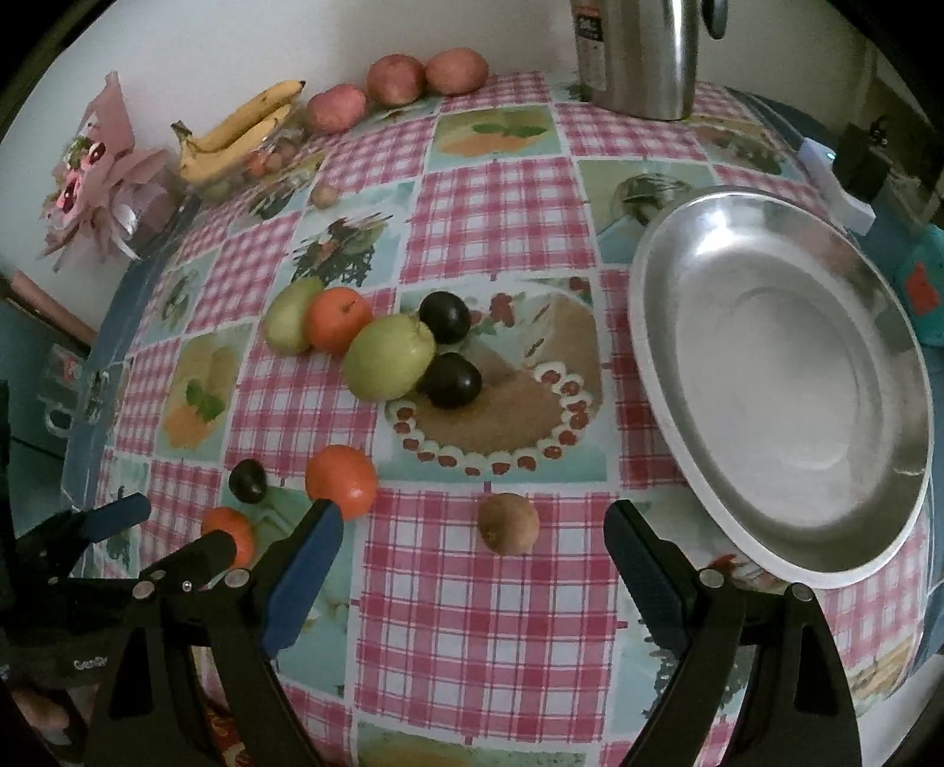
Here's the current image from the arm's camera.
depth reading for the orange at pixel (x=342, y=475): 15 cm
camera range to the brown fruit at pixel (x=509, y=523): 14 cm
